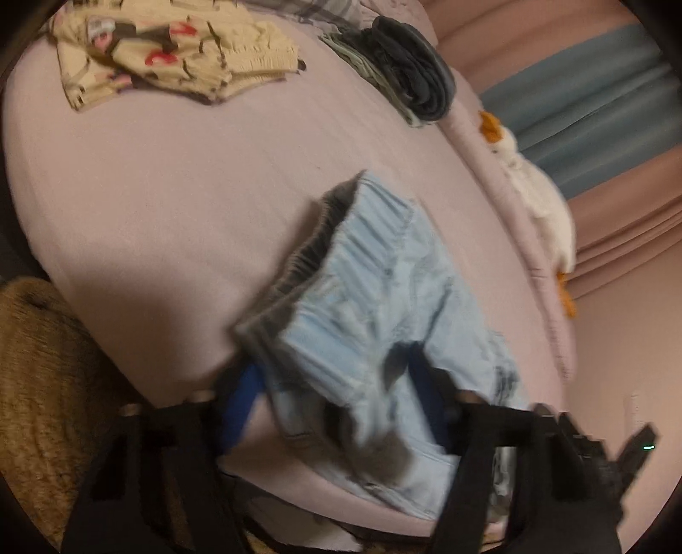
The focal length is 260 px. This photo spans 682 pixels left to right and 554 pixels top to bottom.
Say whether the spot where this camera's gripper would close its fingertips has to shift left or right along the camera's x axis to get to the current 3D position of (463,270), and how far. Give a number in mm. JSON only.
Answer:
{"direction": "right", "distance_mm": 144}

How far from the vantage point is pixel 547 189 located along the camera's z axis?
2.200 ft

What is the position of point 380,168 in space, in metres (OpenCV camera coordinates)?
(0.037, -0.105, 0.234)

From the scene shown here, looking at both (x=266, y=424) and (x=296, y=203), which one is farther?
(x=296, y=203)

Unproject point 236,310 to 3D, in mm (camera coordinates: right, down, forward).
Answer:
(-45, 14, 107)

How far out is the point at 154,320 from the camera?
82 mm

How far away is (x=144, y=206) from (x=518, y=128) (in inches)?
59.07

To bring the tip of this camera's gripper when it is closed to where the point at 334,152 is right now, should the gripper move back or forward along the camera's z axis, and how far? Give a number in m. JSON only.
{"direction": "forward", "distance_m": 0.064}

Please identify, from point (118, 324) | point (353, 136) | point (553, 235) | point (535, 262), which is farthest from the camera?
point (553, 235)

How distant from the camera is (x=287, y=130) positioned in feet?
0.549

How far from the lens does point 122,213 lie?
3.24 inches

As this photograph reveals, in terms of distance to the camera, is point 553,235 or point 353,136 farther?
point 553,235

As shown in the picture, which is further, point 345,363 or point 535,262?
point 535,262

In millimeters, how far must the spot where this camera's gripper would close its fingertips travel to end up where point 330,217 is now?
66

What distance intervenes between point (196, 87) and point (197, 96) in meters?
0.015

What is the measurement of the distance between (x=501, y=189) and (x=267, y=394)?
2.228 ft

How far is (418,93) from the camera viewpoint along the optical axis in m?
0.319

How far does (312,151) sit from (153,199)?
0.394 feet

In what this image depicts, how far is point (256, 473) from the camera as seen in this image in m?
0.086

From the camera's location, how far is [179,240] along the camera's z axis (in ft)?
0.323

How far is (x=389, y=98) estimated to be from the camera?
0.352m

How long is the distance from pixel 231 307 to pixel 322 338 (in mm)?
46

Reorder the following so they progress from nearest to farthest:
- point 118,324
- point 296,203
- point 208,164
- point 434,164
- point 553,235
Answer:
point 118,324 → point 208,164 → point 296,203 → point 434,164 → point 553,235

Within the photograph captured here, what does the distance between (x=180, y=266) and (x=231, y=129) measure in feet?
0.315

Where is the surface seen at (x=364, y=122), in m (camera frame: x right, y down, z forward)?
(0.026, -0.172, 0.254)

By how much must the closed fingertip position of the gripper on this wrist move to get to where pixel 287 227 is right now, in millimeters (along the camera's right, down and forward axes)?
(-30, -63, 9)

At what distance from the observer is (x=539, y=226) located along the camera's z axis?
2.269 feet
